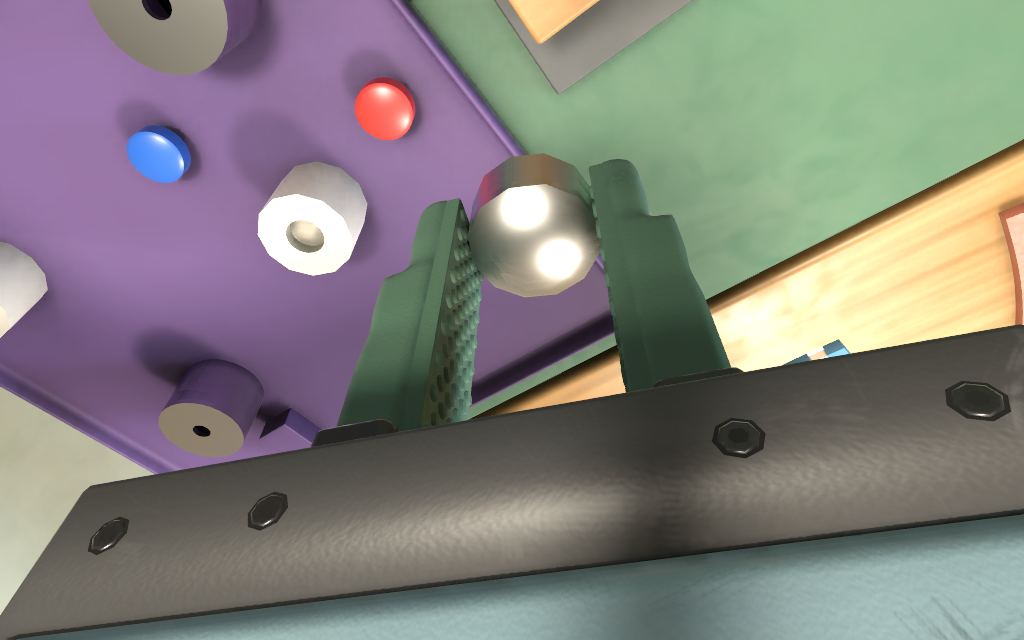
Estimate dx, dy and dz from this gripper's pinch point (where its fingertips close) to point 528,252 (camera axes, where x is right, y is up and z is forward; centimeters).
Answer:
(-0.1, -1.0, -1.2)

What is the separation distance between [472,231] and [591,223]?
1.07 inches

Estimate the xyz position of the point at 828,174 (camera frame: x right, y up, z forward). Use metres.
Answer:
(0.148, 0.068, 0.286)

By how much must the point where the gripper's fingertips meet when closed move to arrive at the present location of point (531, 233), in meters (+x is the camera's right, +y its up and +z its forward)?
(-0.001, -0.006, -0.015)

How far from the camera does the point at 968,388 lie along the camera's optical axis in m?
0.056

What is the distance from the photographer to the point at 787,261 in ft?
1.061

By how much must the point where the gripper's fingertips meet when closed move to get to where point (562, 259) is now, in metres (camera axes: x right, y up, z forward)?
(0.006, -0.012, -0.011)

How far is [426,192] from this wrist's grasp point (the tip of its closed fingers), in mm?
152

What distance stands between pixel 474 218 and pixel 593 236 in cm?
2.8

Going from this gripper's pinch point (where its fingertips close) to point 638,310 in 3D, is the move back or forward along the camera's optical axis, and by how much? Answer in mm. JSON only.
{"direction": "back", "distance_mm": 55}

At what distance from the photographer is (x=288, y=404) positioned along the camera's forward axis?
38.7 cm

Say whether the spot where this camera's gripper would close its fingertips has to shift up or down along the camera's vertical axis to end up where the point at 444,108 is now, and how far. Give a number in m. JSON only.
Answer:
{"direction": "up", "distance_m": 0.067}

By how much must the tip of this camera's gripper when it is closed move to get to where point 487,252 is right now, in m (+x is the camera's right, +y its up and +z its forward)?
(-0.011, -0.010, -0.011)

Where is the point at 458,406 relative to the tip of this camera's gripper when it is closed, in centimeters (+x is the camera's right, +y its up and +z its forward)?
(-1.5, -4.1, -3.9)

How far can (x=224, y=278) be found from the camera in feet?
1.069

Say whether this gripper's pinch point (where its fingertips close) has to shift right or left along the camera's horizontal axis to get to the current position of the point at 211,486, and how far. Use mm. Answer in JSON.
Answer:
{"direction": "left", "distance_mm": 41}

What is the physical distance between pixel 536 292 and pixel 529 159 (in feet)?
0.103

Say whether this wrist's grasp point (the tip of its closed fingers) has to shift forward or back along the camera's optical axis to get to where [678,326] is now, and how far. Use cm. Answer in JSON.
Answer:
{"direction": "back", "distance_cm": 6.0}

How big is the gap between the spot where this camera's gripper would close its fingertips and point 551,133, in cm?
13.9

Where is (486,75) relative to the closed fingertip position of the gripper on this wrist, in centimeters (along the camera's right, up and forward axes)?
(-1.6, 7.9, 11.0)
